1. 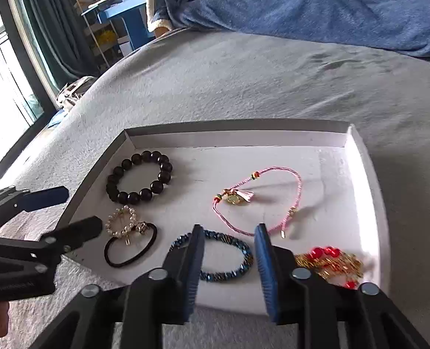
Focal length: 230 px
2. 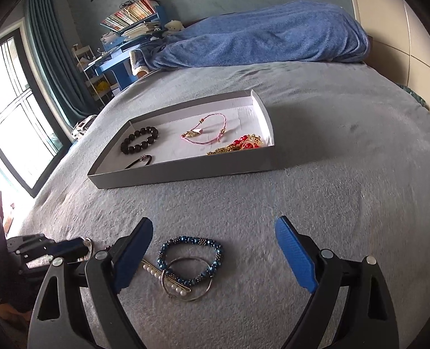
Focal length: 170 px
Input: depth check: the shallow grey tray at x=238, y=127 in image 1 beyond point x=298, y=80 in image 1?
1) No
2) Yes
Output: 1) No
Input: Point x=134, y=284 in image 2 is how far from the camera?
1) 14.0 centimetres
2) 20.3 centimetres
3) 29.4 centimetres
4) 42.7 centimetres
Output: 1) 14.0 centimetres
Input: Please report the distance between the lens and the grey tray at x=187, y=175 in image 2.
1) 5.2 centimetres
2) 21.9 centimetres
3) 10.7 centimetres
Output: 2) 21.9 centimetres
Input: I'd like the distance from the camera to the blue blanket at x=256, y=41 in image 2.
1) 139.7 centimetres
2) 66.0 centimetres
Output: 2) 66.0 centimetres
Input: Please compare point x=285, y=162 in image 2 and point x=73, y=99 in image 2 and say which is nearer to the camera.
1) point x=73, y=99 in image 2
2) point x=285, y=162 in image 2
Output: 2) point x=285, y=162 in image 2
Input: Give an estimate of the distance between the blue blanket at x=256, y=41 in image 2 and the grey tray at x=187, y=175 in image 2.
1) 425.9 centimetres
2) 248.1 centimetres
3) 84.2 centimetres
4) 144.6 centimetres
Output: 3) 84.2 centimetres
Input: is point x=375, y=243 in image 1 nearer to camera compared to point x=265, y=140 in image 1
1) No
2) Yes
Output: 2) Yes
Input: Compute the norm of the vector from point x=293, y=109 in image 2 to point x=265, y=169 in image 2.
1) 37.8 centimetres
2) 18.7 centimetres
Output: 2) 18.7 centimetres
